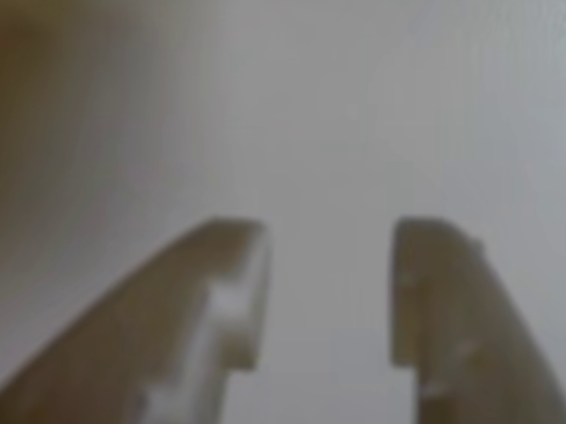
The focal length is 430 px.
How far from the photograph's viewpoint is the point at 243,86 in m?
0.151

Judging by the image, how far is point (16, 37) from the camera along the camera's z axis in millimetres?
149

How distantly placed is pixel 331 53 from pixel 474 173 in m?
0.071

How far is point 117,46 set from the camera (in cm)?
14.9

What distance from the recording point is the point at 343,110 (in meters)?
0.152

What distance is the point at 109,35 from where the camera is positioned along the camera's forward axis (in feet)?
0.485

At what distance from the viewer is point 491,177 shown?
0.517ft

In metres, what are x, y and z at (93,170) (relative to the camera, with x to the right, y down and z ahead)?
(-0.069, -0.016, 0.164)

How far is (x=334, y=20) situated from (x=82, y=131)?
0.326 ft

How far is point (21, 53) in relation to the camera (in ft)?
0.496

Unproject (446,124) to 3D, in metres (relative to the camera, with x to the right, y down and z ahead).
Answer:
(0.061, -0.032, 0.152)

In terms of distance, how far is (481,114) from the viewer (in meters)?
0.150

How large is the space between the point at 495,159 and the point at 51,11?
16.8cm

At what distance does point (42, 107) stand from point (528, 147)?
0.587 feet

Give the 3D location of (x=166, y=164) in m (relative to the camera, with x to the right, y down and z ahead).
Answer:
(-0.042, -0.018, 0.162)

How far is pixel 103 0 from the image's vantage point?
143 mm
